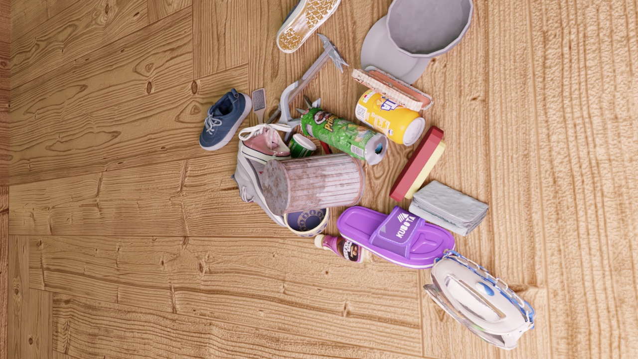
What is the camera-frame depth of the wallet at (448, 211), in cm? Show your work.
Edges: (414, 193), (480, 223)
Actual size parallel to the image plane ≈ 14.3 cm
Size in pixels = √((480 − 414)² + (223 − 193)²) = 72 px
Focal length ≈ 460 px
Distance from the camera = focal length × actual size / size in pixels = 460 × 14.3 / 72 = 91.4 cm
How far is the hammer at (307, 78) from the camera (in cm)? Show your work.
Edges: (323, 34), (271, 123)
Actual size parallel to the image plane ≈ 26.9 cm
Size in pixels = √((323 − 271)² + (123 − 34)²) = 103 px
Distance from the camera = focal length × actual size / size in pixels = 460 × 26.9 / 103 = 120.1 cm
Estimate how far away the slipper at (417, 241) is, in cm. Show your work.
Edges: (345, 210), (440, 257)
Actual size parallel to the image plane ≈ 22.4 cm
Size in pixels = √((440 − 345)² + (257 − 210)²) = 106 px
Distance from the camera = focal length × actual size / size in pixels = 460 × 22.4 / 106 = 97.2 cm
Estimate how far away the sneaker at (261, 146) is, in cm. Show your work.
Edges: (239, 150), (289, 150)
Actual size parallel to the image plane ≈ 12.7 cm
Size in pixels = 289 − 239 = 50 px
Distance from the camera = focal length × actual size / size in pixels = 460 × 12.7 / 50 = 116.8 cm
